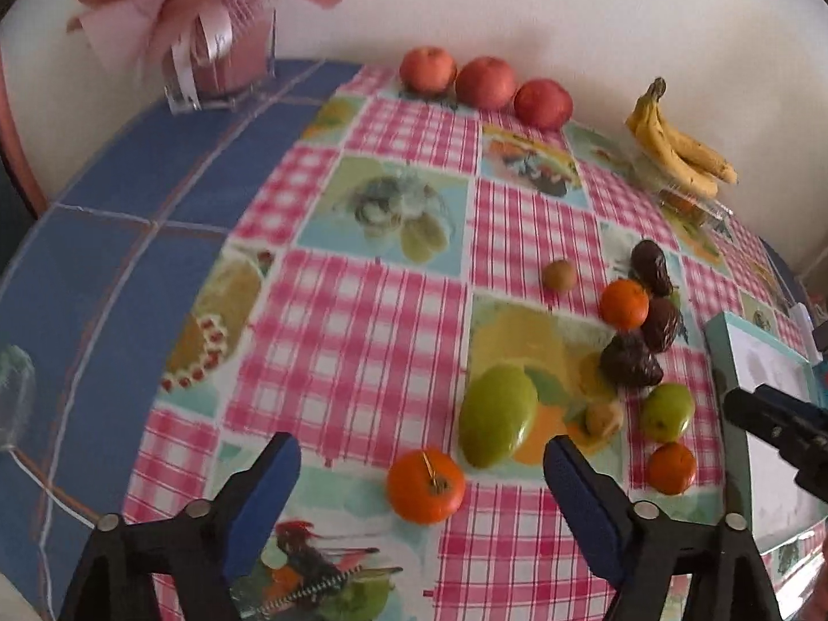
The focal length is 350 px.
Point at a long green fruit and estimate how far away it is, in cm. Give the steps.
Location: (497, 416)
Edge pixels: (482, 469), (511, 364)
Size in pixels = sqrt((511 - 482)**2 + (469 - 364)**2) = 109 px
True size ~ 5.3 cm
Distance from the camera = focal length * true size / size in pixels = 350 * 5.3 / 109 = 17.0 cm
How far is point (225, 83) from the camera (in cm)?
27.8
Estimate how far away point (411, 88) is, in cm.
36.6
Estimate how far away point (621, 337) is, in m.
0.203
